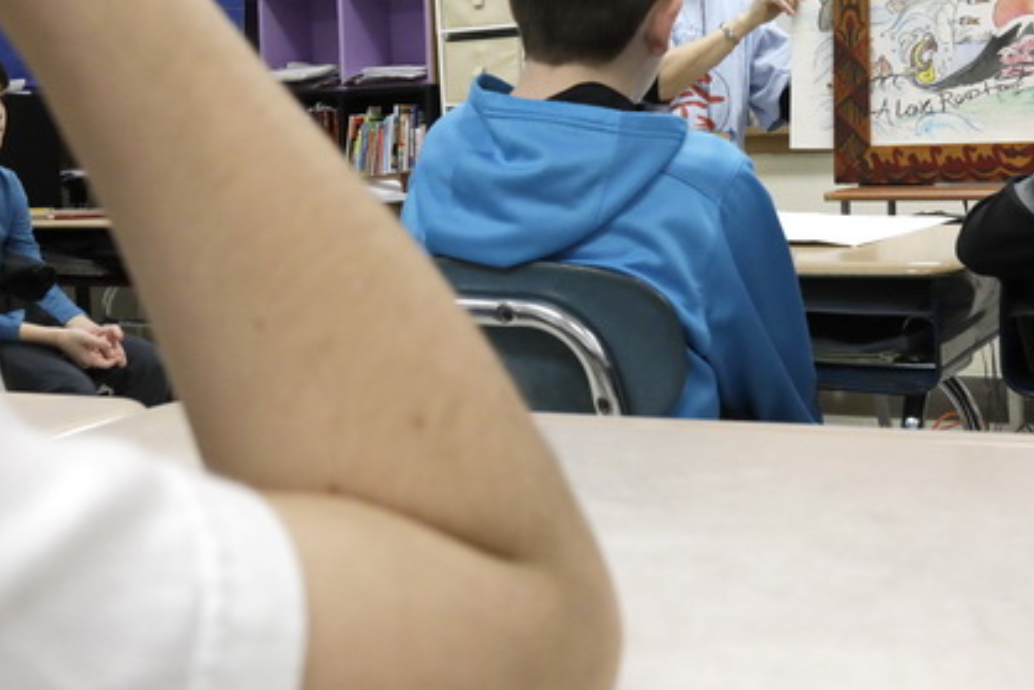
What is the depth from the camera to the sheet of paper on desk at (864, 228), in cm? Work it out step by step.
Opposite edges: (777, 215), (952, 221)
True size across the line of sight ≈ 28.7 cm
Size in the image = √((952 - 777)² + (221 - 215)²) = 175 px
Focal length ≈ 1460 px
Depth = focal length × true size / size in the image = 1460 × 28.7 / 175 = 239.4 cm
